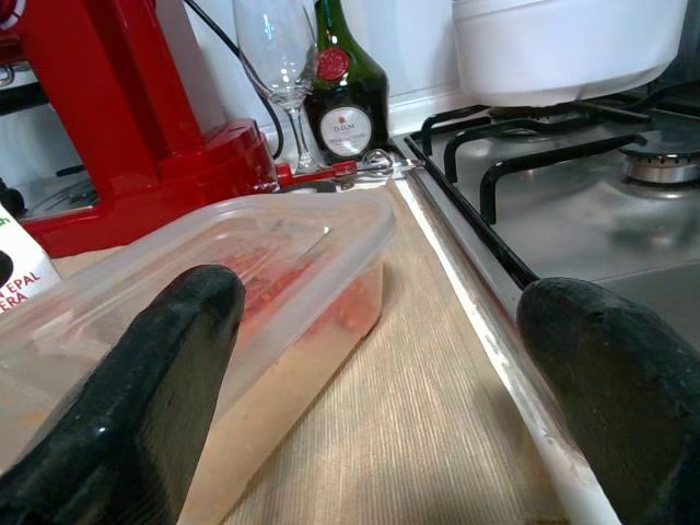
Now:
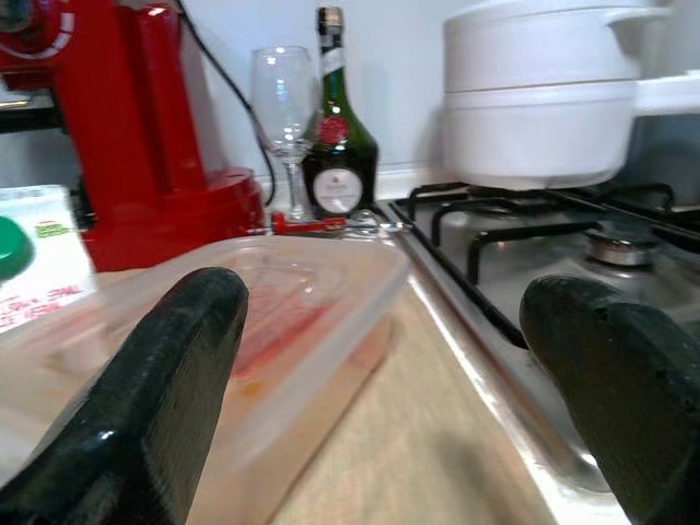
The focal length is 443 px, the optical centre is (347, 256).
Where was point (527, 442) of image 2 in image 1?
[539, 410]
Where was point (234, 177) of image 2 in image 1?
[235, 131]
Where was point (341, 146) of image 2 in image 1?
[344, 80]
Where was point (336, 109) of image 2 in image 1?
[334, 39]
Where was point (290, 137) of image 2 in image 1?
[287, 79]
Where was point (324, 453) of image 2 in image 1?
[311, 434]
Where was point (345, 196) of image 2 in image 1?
[354, 136]
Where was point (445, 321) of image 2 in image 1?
[457, 268]
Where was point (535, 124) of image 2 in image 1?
[559, 23]
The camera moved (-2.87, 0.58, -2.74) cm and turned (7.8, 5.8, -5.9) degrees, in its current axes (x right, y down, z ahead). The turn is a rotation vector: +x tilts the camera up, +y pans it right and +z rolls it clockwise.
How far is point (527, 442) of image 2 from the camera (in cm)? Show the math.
Same point in image 1: (539, 410)
Lens distortion: small
Corrected for the turn = (539, 410) rotated by (-7.8, -5.8, 5.9) degrees = (478, 492)
Disparity in y = 492 - 442 = 50 px
Pixels from centre = 492 - 256 = 236 px
Depth = (focal length · move down - pixels from centre · move ahead) / disparity = (443 · 0.58 - 236 · (-2.74)) / 50 = (256.94 - (-646.64)) / 50 = 903.58 / 50 = 18.1 cm
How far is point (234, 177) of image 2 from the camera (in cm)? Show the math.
Same point in image 1: (235, 131)
Lens distortion: small
Corrected for the turn = (235, 131) rotated by (-7.8, -5.8, 5.9) degrees = (201, 178)
Disparity in x = 201 - 234 = -33 px
Pixels from centre = 201 - 347 = -146 px
Depth = (focal length · move right - pixels from centre · move ahead) / disparity = (443 · (-2.87) - (-146) · (-2.74)) / (-33) = (-1271.41 - 400.04) / (-33) = -1671.45 / (-33) = 50.6 cm
